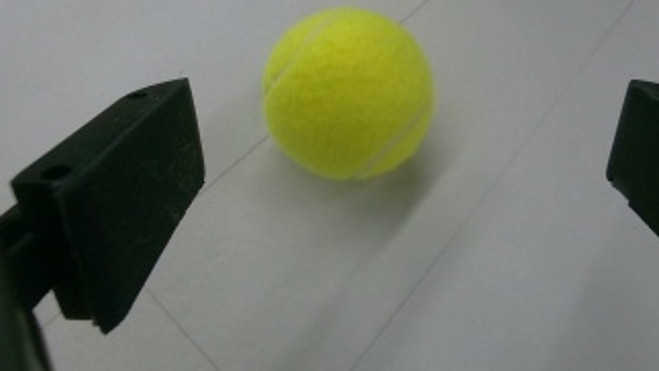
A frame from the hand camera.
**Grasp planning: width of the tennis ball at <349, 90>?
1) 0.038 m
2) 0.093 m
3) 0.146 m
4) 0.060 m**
4)

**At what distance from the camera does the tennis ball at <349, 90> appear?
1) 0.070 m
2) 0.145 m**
2)

